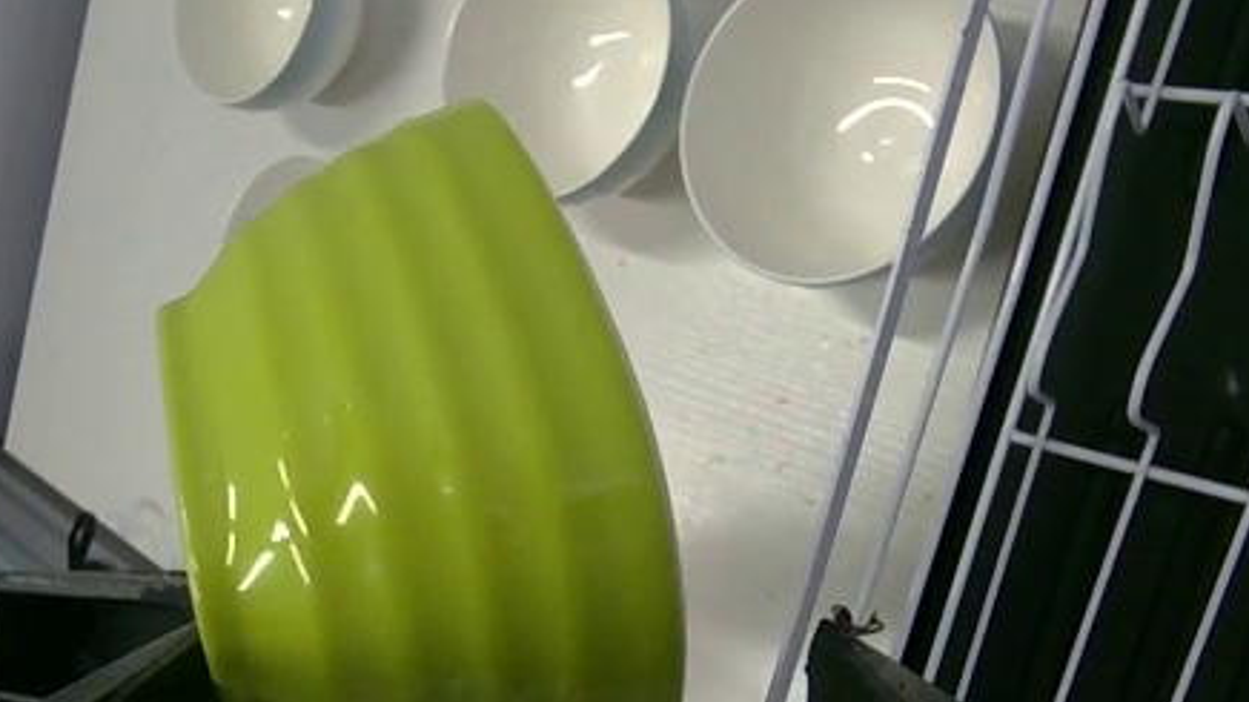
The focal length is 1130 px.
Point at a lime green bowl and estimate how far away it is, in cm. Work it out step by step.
Location: (425, 505)
Endpoints: (190, 563), (660, 475)
Span in pixels = sqrt((660 - 190)^2 + (563 - 475)^2) = 478 px
Actual span: about 5.2 cm
Distance from the camera = focal length * actual span / span in pixels = 1130 * 5.2 / 478 = 12.3 cm
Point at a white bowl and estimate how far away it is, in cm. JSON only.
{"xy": [812, 101], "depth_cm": 43.2}
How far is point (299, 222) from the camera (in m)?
0.137
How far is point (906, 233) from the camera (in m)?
0.290
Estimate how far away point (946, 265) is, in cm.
42.7
